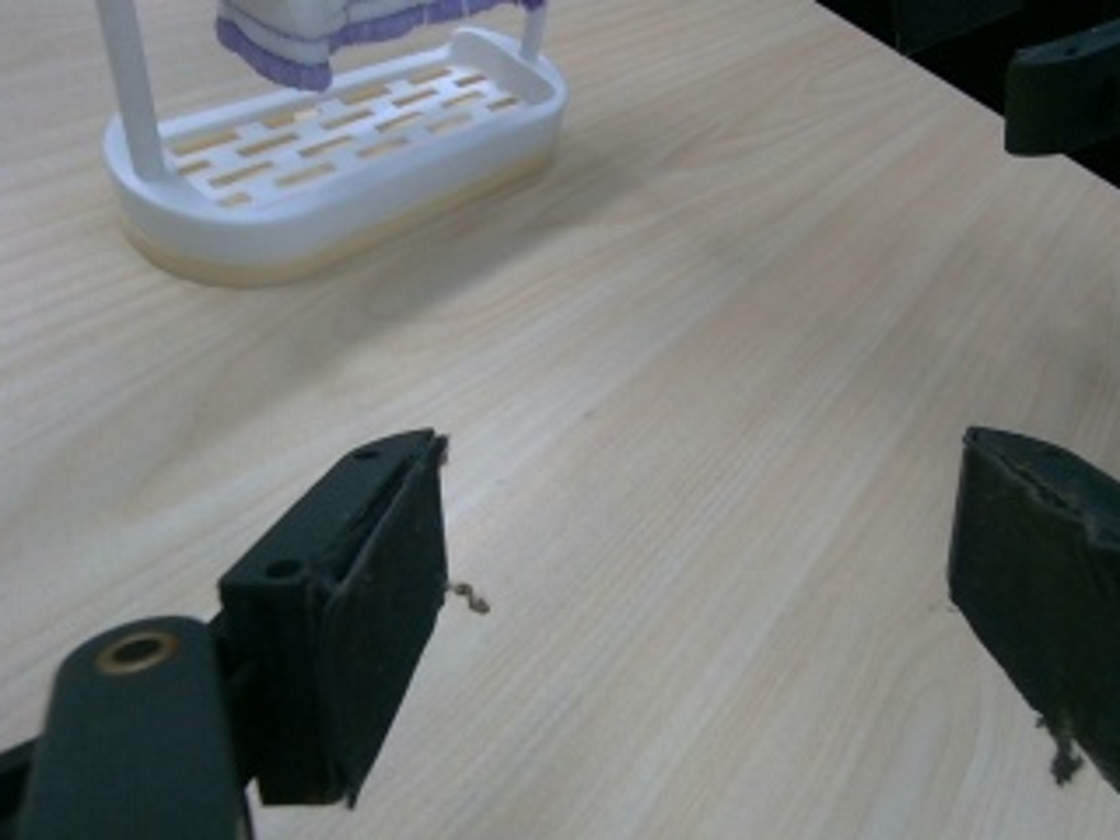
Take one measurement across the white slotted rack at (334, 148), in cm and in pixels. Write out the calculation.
Real size ≈ 14.6 cm
Edges: (102, 142), (553, 146)
Size in pixels = sqrt((553 - 102)^2 + (146 - 142)^2) = 451 px
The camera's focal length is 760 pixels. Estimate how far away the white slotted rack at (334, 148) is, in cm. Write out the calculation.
Depth = focal length * real size / size in pixels = 760 * 14.6 / 451 = 24.6 cm
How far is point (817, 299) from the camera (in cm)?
30.5
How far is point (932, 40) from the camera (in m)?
0.235
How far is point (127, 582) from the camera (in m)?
0.164
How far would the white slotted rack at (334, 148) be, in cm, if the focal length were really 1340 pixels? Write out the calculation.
Depth = focal length * real size / size in pixels = 1340 * 14.6 / 451 = 43.4 cm
